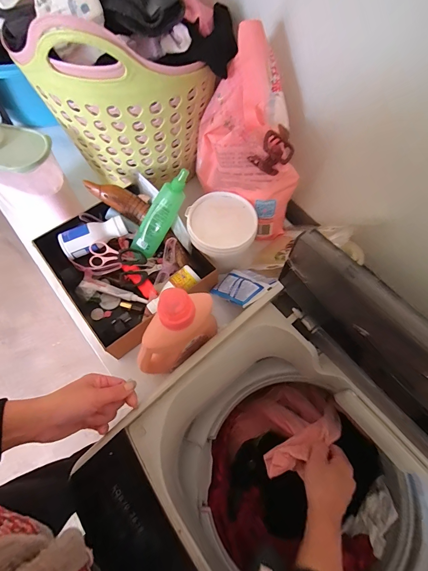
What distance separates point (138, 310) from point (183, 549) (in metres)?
0.38

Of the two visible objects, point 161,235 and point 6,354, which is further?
point 6,354

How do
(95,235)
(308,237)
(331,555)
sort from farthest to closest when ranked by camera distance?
(95,235), (331,555), (308,237)

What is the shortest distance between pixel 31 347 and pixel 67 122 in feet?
3.62

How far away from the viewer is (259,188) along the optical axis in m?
0.56

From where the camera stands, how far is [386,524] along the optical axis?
1.795 ft

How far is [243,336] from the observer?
47.3 centimetres

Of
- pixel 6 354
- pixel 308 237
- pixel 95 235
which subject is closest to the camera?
pixel 308 237

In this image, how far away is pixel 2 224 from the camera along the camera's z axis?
1558 mm

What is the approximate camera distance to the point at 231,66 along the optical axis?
1.651 feet

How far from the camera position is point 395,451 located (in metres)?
0.48

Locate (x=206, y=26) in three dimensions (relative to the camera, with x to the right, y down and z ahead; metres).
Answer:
(-0.012, -0.410, 0.484)

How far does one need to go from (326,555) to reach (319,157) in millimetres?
620

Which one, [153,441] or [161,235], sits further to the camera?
[161,235]

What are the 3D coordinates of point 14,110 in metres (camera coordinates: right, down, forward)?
(-0.487, -0.427, 0.747)

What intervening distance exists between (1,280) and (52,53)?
1313 millimetres

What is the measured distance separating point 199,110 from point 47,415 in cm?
54.8

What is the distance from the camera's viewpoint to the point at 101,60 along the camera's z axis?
44.3cm

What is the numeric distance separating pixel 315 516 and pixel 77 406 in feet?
1.10

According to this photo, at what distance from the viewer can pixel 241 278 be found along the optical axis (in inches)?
22.69

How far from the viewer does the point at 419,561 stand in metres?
0.47

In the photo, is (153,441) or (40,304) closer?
(153,441)

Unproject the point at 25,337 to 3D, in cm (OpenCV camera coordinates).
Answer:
(-83.8, 23.1, 135.7)
